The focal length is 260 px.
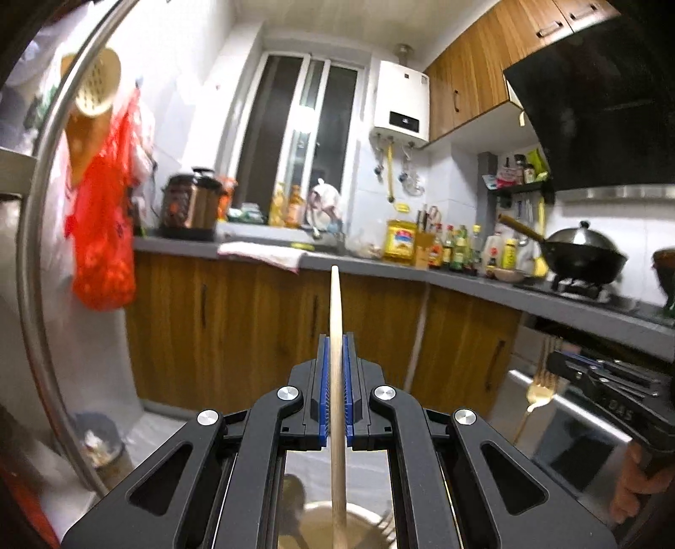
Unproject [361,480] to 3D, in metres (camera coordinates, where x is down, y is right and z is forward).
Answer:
(0.769, 0.090, 0.773)

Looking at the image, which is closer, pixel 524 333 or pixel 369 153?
pixel 524 333

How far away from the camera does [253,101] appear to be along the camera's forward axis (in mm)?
1380

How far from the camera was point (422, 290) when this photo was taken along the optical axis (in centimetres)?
99.0

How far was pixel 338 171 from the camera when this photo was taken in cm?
159.1

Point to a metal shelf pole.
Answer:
(38, 270)

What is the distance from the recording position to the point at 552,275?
909 mm

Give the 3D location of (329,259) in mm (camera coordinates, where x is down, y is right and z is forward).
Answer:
(-69, -28, 877)

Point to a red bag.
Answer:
(105,253)

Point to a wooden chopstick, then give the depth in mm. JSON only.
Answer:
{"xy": [336, 320], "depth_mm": 131}

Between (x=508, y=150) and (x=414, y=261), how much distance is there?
33.99 inches

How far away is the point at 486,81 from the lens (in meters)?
0.780

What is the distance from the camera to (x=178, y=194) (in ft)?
2.714

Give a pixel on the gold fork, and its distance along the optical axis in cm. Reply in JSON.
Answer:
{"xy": [538, 392], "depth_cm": 15.2}

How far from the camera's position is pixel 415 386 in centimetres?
98.1

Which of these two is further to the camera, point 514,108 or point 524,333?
point 514,108

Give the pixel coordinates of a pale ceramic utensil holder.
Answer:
(320, 522)

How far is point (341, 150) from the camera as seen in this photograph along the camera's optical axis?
5.168 ft

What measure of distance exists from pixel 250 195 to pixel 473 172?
135.1cm

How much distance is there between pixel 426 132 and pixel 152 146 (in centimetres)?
141.1

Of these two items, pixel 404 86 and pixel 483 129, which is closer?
pixel 483 129

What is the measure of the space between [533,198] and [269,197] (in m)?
1.463
